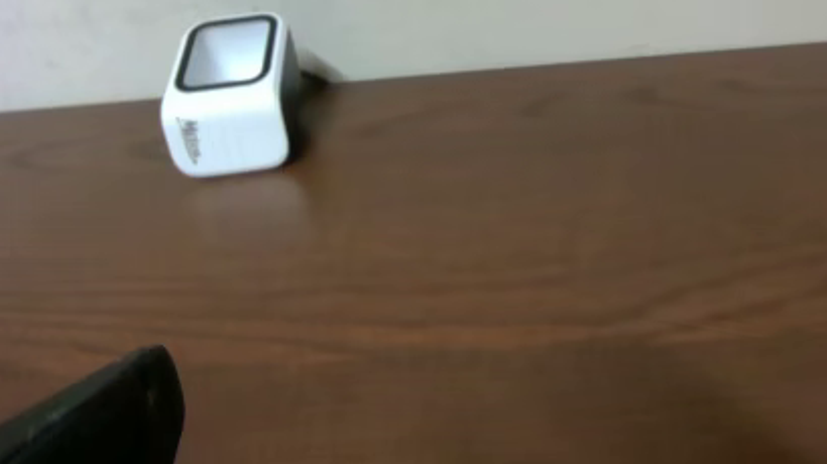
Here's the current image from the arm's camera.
Query: How much more forward travel do the fingers need to be level with the scanner seen at (230, 95) in centimetres? Roughly is fine. Don't use digits.
Result: Thirty-six centimetres.
Query: how far left-right is the scanner seen at (230, 95) relative to the hand
Measure in centimetres. Roughly is fine. Don't use digits.
Result: Nineteen centimetres left.
